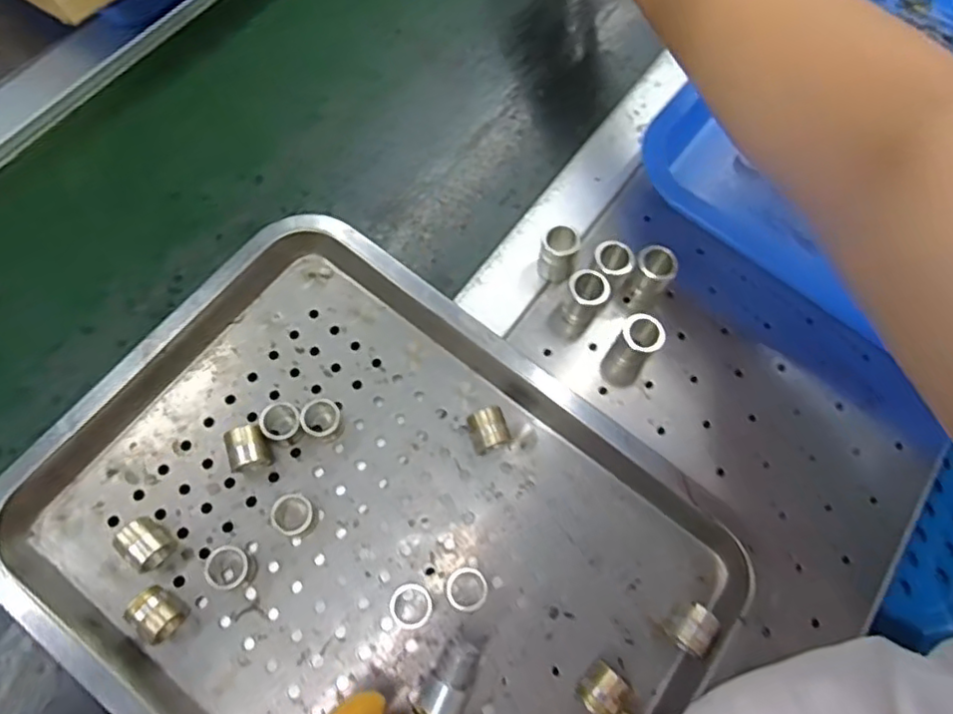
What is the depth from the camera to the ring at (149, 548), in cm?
31.9
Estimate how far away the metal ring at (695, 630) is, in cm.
32.0
